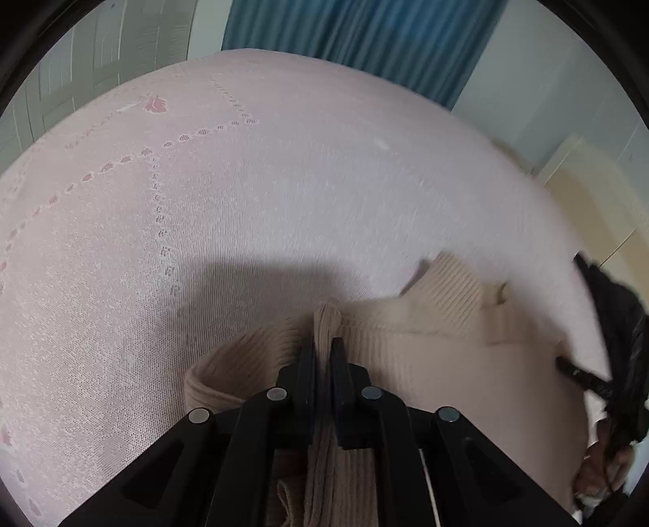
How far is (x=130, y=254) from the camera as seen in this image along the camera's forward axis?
0.440ft

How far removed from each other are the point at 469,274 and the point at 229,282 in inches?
7.23

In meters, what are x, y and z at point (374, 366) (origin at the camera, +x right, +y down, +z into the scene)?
(0.032, 0.051, 0.141)

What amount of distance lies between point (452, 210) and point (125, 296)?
14.07 inches

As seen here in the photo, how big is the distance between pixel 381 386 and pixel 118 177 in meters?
0.281

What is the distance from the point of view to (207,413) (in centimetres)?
6.5

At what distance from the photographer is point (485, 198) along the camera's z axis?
37.9 cm

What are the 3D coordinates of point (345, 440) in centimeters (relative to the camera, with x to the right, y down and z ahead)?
(0.7, 4.9, 6.6)

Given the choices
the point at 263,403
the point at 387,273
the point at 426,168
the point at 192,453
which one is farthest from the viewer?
the point at 426,168

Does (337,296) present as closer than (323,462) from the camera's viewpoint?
No

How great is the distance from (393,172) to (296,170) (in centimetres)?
13.9

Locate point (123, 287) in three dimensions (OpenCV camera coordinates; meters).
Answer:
(-0.125, 0.004, 0.122)

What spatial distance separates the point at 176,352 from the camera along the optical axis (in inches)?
4.55

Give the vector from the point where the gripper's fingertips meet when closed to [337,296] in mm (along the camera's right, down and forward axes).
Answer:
(11, -24, 35)

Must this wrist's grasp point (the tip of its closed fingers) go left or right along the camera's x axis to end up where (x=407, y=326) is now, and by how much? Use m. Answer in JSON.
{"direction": "right", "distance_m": 0.059}

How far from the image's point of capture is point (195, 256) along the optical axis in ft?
0.492

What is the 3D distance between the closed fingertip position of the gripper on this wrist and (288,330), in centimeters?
2.0

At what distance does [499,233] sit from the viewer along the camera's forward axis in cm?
31.8

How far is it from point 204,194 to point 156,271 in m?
0.080

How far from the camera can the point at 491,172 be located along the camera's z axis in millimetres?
546

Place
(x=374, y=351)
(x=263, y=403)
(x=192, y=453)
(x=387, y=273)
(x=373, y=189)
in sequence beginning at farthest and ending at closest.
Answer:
(x=373, y=189)
(x=387, y=273)
(x=374, y=351)
(x=263, y=403)
(x=192, y=453)

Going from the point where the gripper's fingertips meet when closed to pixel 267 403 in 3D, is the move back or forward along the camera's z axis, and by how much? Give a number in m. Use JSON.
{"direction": "back", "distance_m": 0.059}

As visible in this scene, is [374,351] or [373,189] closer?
[374,351]

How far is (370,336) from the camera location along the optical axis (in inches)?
5.95

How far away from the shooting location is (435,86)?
136.0 centimetres

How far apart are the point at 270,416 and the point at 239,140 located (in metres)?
0.276

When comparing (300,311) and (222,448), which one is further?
(300,311)
